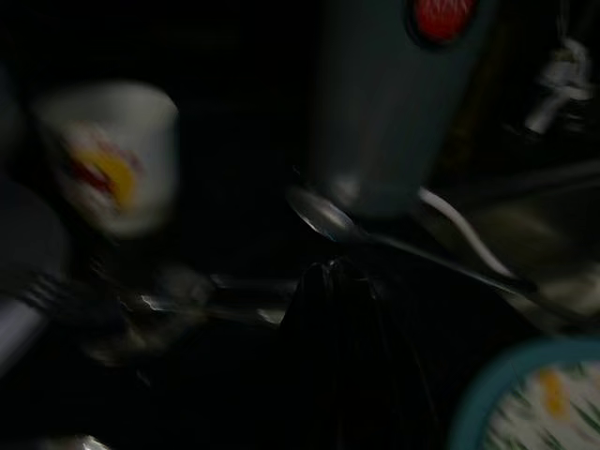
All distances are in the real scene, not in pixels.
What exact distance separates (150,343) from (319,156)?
0.638ft

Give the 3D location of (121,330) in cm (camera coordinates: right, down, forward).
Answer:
(-9.8, 5.8, 19.8)

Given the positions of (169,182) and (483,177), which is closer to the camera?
(169,182)

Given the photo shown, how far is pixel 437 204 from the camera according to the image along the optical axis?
14.23 inches

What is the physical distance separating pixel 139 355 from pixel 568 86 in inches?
20.59

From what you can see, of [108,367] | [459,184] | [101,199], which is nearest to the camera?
[108,367]

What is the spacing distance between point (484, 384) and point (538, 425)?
0.089 feet

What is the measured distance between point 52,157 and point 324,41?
7.84 inches

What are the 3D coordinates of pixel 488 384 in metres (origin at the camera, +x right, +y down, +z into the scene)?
(0.093, 0.085, 0.195)

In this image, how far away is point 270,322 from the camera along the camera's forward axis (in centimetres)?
21.5

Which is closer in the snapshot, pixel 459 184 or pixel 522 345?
pixel 522 345

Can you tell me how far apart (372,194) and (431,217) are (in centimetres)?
8.8

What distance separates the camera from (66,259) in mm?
217

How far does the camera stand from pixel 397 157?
28.1 centimetres

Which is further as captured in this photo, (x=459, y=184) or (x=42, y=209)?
(x=459, y=184)

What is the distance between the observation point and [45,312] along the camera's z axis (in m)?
0.193

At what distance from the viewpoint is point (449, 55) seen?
237mm

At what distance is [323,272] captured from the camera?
9.3 centimetres

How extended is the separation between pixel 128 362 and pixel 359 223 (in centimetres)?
18.6

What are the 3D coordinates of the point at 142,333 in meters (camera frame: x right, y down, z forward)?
(-0.087, 0.059, 0.199)

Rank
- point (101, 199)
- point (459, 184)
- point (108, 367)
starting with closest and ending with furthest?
point (108, 367), point (101, 199), point (459, 184)

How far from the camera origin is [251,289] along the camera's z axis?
0.232 m

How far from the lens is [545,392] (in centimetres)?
19.4
